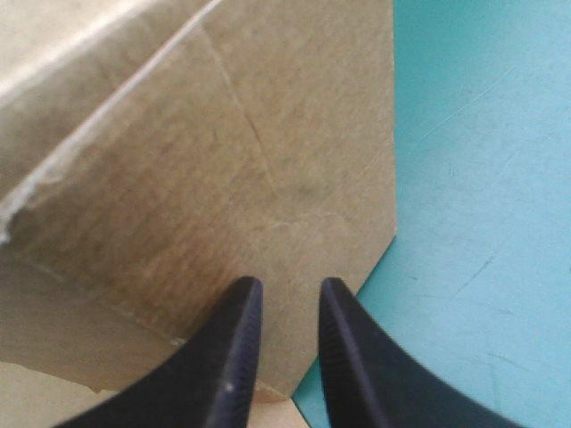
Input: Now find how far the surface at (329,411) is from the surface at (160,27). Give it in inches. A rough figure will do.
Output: About 3in.
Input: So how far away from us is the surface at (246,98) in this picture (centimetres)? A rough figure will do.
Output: 9cm from the camera.
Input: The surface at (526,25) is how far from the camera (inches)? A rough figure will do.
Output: About 11in from the camera.
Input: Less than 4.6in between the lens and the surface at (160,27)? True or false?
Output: true
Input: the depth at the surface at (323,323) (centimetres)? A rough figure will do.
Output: That's 11cm.
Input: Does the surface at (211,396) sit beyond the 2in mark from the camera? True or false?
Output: true
